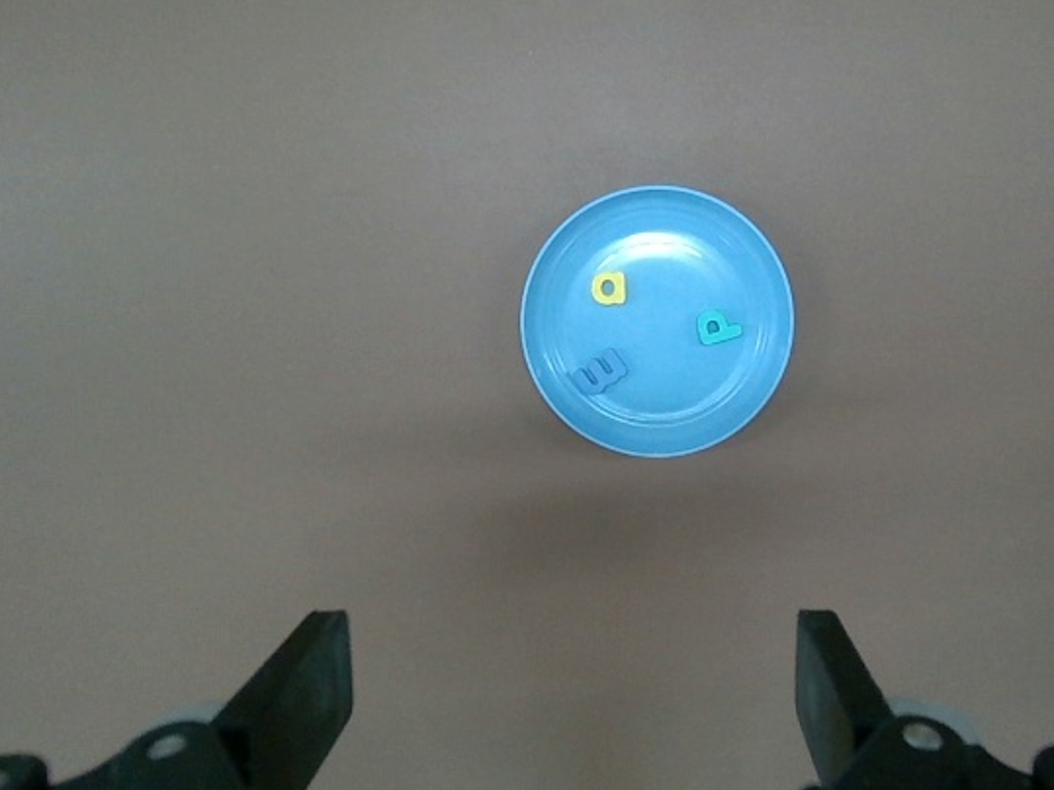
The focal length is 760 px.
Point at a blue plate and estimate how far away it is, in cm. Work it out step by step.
Location: (659, 323)
Edges: (561, 416), (752, 226)
Span in pixels = sqrt((752 - 561)^2 + (416 - 226)^2) = 269 px
Real span: about 19.6 cm
Depth = focal length * real span / span in pixels = 760 * 19.6 / 269 = 55.4 cm
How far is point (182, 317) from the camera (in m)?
0.57
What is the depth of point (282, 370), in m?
0.57
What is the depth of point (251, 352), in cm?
57.2
